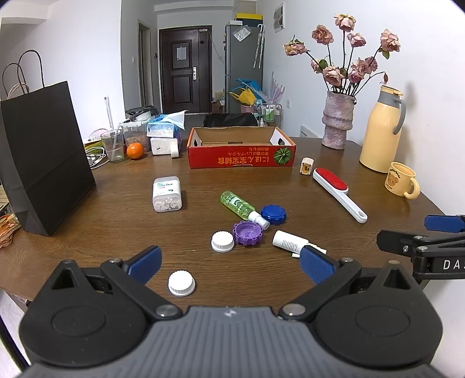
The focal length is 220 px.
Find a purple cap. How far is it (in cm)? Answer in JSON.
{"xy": [248, 233], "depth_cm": 40.2}
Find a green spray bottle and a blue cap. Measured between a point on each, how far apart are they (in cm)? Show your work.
Green spray bottle: pixel (241, 207), depth ≈ 44.5 cm
Blue cap: pixel (273, 214), depth ≈ 44.1 cm
Difference across the image ≈ 6.8 cm
Depth difference = 44.5 - 44.1 = 0.4 cm
Distance = √(difference across the image² + depth difference²) = √(6.8² + 0.4²) = 6.8 cm
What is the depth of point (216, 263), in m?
0.35
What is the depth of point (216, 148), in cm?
62.4
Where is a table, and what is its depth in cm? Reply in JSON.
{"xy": [122, 203], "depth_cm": 49.6}
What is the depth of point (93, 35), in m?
1.89
